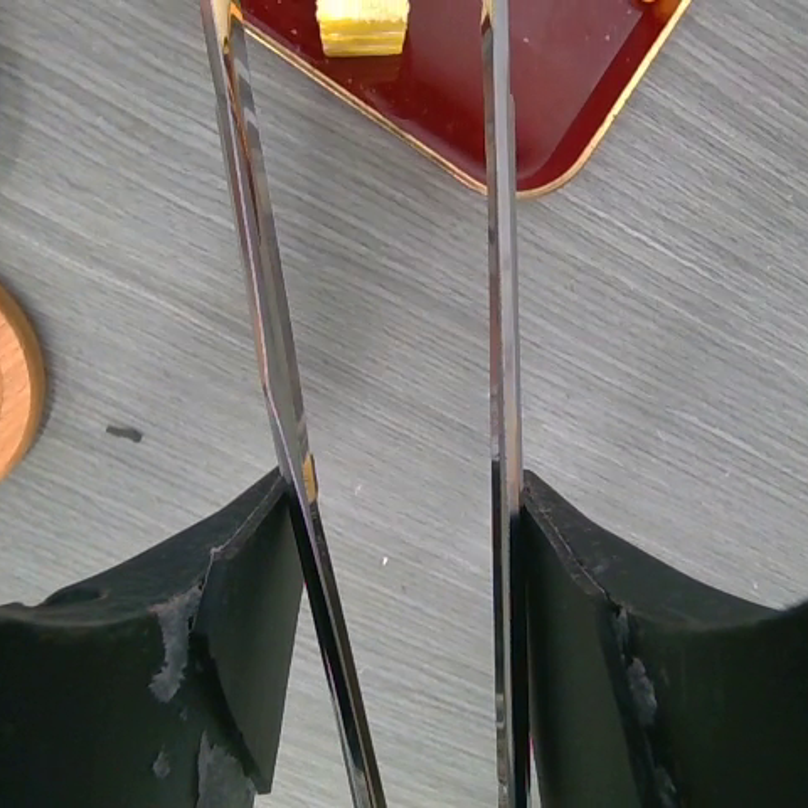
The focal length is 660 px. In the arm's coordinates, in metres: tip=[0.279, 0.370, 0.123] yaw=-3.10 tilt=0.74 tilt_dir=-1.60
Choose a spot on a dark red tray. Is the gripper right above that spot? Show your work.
Dark red tray: pixel (581, 51)
Going straight down, the gripper lands at: (393, 413)
Error right in the image ≈ 0.067 m
Error up in the image ≈ 0.131 m
Image right, in the arm's axes = (cos(yaw), sin(yaw)) = (cos(-3.10), sin(-3.10)) = (-0.999, -0.042)
Image up, in the arm's axes = (-sin(yaw), cos(yaw)) = (0.042, -0.999)
Move = error right × image right + error up × image up = 0.067 × (-0.999, -0.042) + 0.131 × (0.042, -0.999) = (-0.061, -0.134) m
New position = tip + move = (0.279, 0.370) + (-0.061, -0.134) = (0.218, 0.236) m
Distance to move = √((-0.061)² + (-0.134)²) = 0.147 m
Lined up (within 0.02 m)? 0.147 ≥ 0.02, so no
